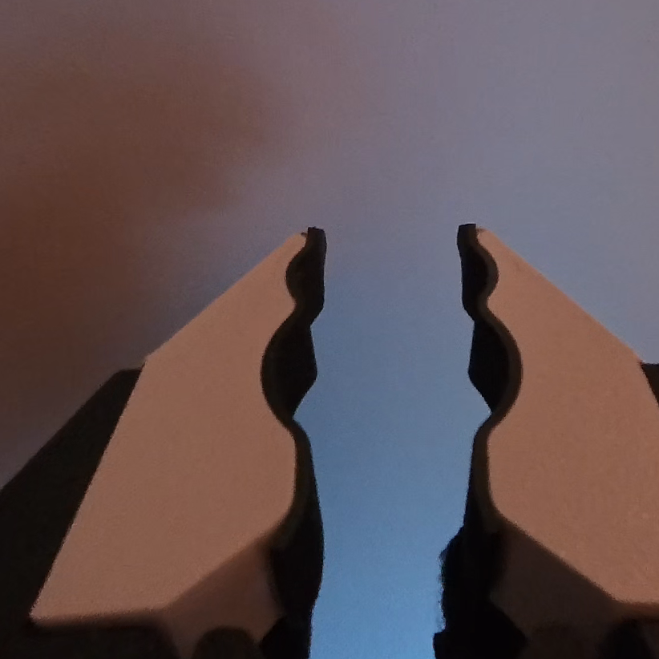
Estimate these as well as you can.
Input: is the surface at column 277, row 184 nearer to camera compared to the surface at column 578, row 245
a) Yes
b) No
Output: a
Input: Which is at less depth: the surface at column 59, row 593 or the surface at column 31, row 450?
a) the surface at column 59, row 593
b) the surface at column 31, row 450
Output: a
Input: Distance between the surface at column 277, row 184 and the surface at column 187, row 343 please
a) 38cm
b) 17cm
c) 8cm
d) 4cm
Output: c
Input: Give the 3D distance separating the surface at column 31, row 450 and the surface at column 578, row 245.
a) 11cm
b) 25cm
c) 17cm
Output: c
Input: Quick one: depth of the surface at column 187, row 343?
a) 5cm
b) 10cm
c) 3cm
d) 20cm
Output: b
Input: What is the true 3D distance from the surface at column 59, row 593 to the surface at column 263, row 418?
Output: 3cm
